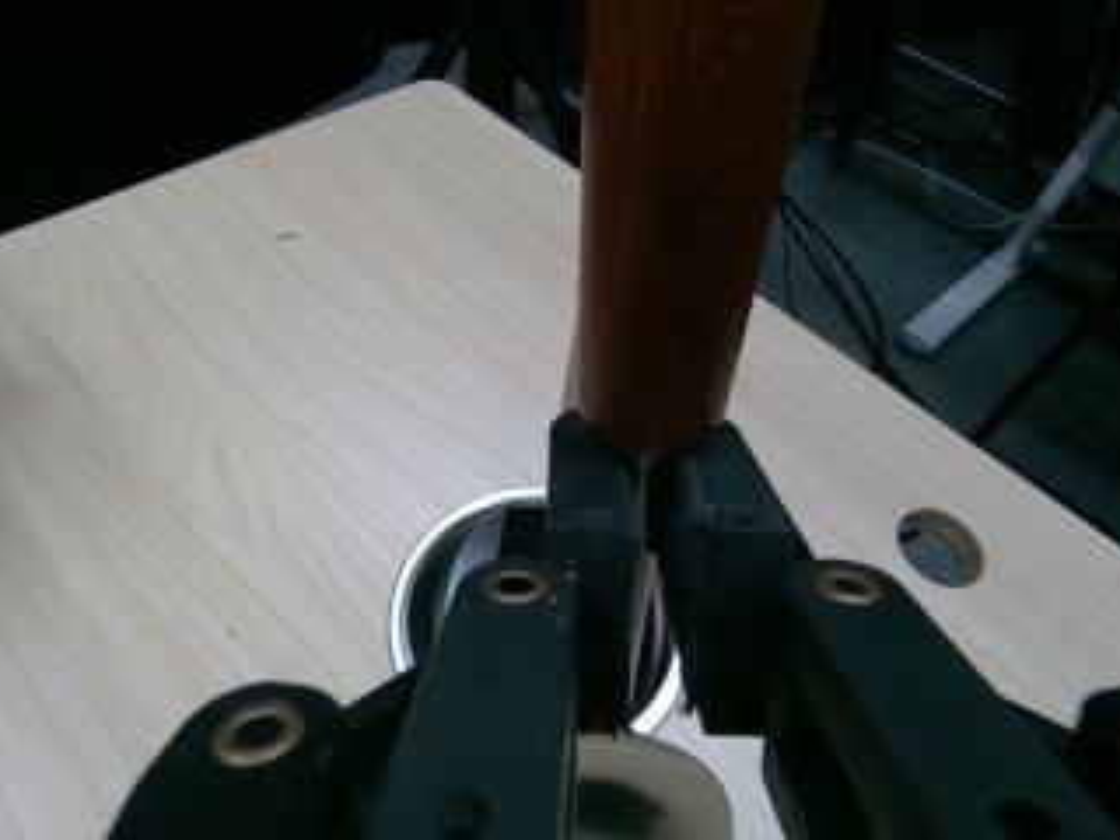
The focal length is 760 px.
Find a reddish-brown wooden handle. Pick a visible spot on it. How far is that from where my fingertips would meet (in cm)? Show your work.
Where the fingertips would meet: at (629, 463), depth ≈ 11.2 cm
Reddish-brown wooden handle: at (698, 61), depth ≈ 6.2 cm
Forward = object depth − fingertip depth = 6.2 − 11.2 = -5.0 cm
Right of the fingertips ≈ 0.2 cm
Down from the fingertips ≈ -3.6 cm
Straight-line distance = √(forward² + right² + down²) = √((-5.0)² + 0.2² + (-3.6)²) = 6.2 cm
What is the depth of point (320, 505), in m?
0.401
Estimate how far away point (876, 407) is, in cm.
48.4
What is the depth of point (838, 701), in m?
0.061
